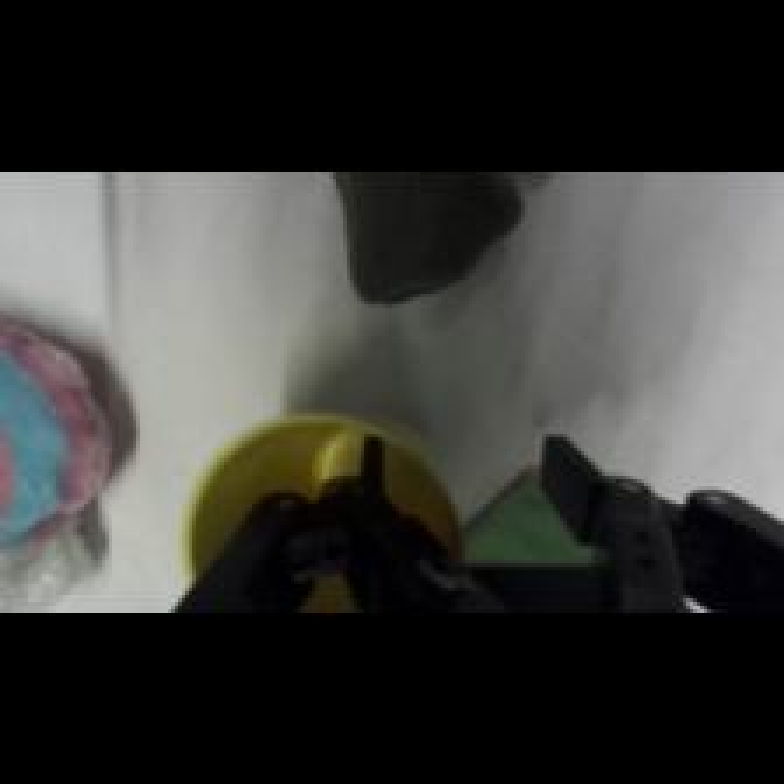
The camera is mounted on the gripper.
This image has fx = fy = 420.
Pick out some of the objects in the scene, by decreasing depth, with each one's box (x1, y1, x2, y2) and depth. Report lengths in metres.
1. green object: [466, 486, 595, 567]; 0.183 m
2. clear plastic wrapper: [0, 522, 94, 612]; 0.173 m
3. pink and blue object: [0, 326, 108, 550]; 0.156 m
4. green object: [336, 172, 522, 304]; 0.142 m

